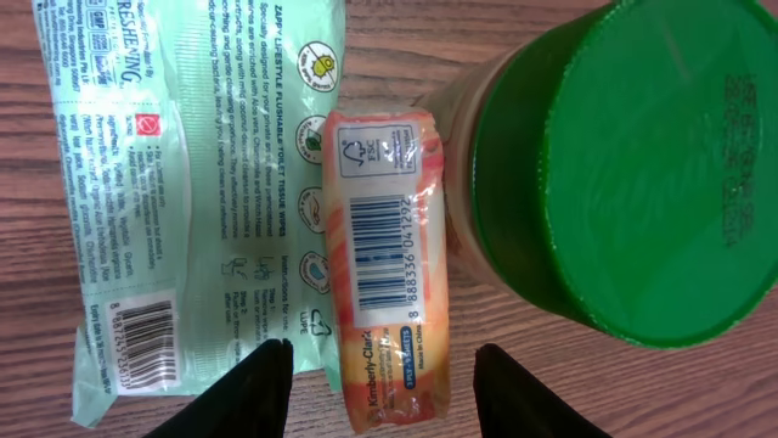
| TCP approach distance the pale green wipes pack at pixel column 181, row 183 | 2.3 centimeters |
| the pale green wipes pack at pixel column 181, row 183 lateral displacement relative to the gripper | 5.2 centimeters left |
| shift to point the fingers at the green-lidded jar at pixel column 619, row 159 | 3.9 centimeters right and 5.3 centimeters up |
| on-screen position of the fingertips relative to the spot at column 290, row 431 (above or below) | above |
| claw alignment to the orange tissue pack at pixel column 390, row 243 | 0.1 centimeters right and 3.0 centimeters up |
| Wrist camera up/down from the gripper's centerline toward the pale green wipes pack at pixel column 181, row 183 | up |
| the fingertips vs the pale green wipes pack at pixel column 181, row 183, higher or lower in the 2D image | lower |
